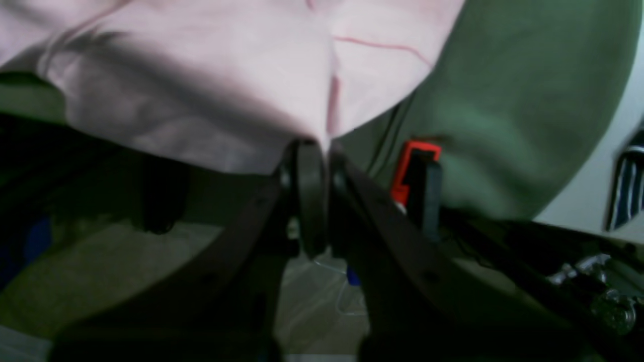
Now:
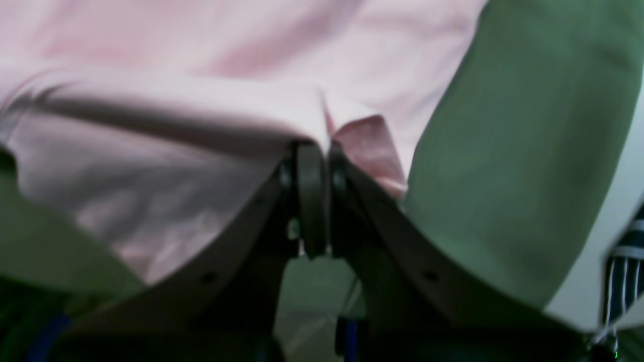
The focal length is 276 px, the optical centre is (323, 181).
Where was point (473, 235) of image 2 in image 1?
[505, 109]
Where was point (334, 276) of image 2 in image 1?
[360, 142]
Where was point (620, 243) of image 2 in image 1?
[632, 142]
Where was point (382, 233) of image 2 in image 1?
on the gripper
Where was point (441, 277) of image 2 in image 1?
on the gripper
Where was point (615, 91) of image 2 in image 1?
out of view
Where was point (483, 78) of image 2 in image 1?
out of view
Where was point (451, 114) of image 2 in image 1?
out of view
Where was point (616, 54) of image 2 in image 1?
out of view
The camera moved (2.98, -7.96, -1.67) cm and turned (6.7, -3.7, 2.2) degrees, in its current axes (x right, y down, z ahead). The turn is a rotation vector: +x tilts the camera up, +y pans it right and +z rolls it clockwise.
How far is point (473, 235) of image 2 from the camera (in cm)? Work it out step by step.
Same point in image 1: (505, 109)
Lens distortion: small
With the camera's turn undone = (505, 109) rotated by (-6.7, 3.7, -2.2) degrees = (524, 133)
Parallax in y = 133 − 235 = -102 px
Pixels from centre = 133 − 181 = -48 px
Depth = (focal length × move down − pixels from centre × move ahead) / parallax = (276 × (-7.96) − (-48) × (-1.67)) / (-102) = (-2196.96 − 80.16) / (-102) = -2277.12 / (-102) = 22.3 cm
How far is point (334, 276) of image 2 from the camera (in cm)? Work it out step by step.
Same point in image 1: (360, 142)
Lens distortion: small
With the camera's turn undone = (360, 142) rotated by (-6.7, 3.7, -2.2) degrees = (377, 173)
Parallax in y = 173 − 276 = -103 px
Pixels from centre = 173 − 181 = -8 px
Depth = (focal length × move down − pixels from centre × move ahead) / parallax = (276 × (-7.96) − (-8) × (-1.67)) / (-103) = (-2196.96 − 13.36) / (-103) = -2210.32 / (-103) = 21.5 cm
